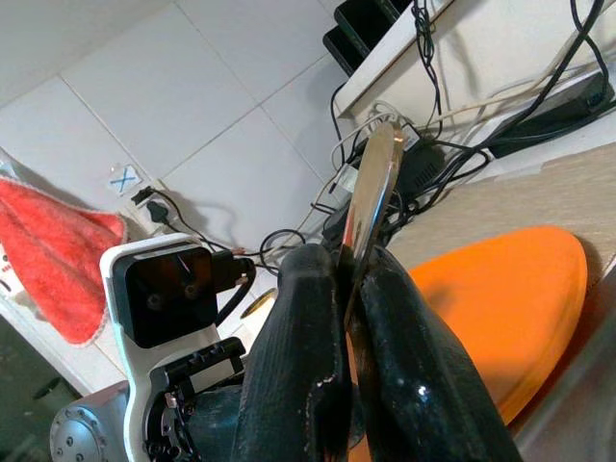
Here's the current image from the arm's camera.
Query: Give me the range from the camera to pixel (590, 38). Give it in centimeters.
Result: 39.4 cm
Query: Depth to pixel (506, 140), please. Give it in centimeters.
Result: 49.6 cm
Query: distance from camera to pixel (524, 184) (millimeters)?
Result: 408 mm
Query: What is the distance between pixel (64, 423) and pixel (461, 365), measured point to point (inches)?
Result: 10.2 in
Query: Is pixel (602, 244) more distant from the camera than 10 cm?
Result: yes
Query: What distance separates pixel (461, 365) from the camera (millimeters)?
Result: 61 mm
